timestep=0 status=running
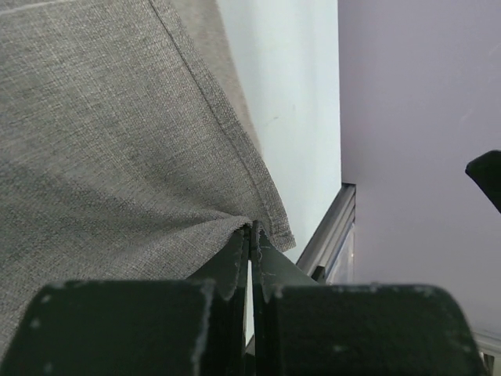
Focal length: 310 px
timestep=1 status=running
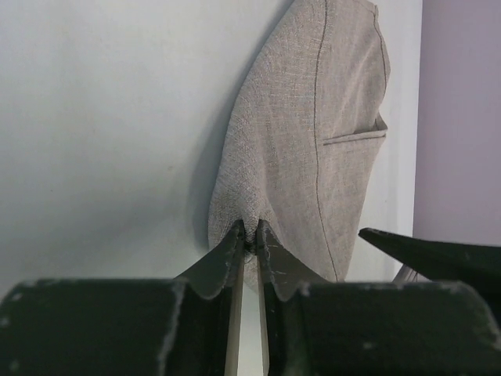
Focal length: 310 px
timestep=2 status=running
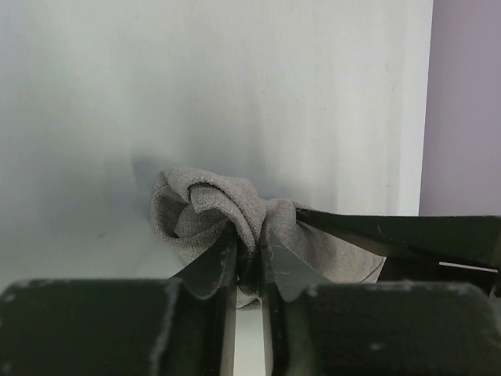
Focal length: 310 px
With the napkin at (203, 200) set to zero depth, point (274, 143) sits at eight centimetres.
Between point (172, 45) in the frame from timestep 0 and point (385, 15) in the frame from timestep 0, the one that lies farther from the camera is point (385, 15) in the frame from timestep 0.
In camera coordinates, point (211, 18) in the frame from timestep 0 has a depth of seventeen centimetres.
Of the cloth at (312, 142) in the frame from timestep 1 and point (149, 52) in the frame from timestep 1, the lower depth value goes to point (149, 52) in the frame from timestep 1.
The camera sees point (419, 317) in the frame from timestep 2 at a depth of three centimetres.
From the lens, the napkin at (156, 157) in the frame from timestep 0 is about fourteen centimetres away.
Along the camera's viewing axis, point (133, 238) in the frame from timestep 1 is twelve centimetres out.
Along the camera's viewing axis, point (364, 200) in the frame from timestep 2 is thirty-eight centimetres out.
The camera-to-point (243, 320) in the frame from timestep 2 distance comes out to twenty-one centimetres.
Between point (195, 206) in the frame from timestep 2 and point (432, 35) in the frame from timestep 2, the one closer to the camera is point (195, 206) in the frame from timestep 2.
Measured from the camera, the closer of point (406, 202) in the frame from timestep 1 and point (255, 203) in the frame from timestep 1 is point (255, 203) in the frame from timestep 1.
